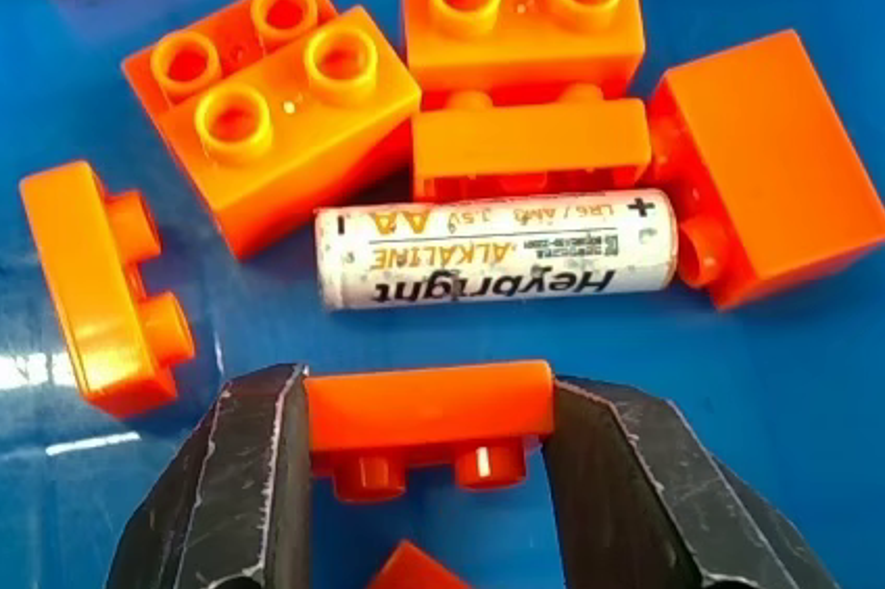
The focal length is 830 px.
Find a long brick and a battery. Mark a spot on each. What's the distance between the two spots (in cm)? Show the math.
Long brick: at (533, 143), depth ~ 10.4 cm
Battery: at (497, 249), depth ~ 10.3 cm
Difference across the image ~ 1.4 cm
Depth difference = 10.4 - 10.3 = 0.1 cm
Straight-line distance = sqrt(difference across the image**2 + depth difference**2) = sqrt(1.4**2 + 0.1**2) = 1.4 cm
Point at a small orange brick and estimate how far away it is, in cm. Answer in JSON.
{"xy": [433, 418], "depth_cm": 10.0}
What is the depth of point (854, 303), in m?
0.11
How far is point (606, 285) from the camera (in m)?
0.11
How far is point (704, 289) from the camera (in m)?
0.12
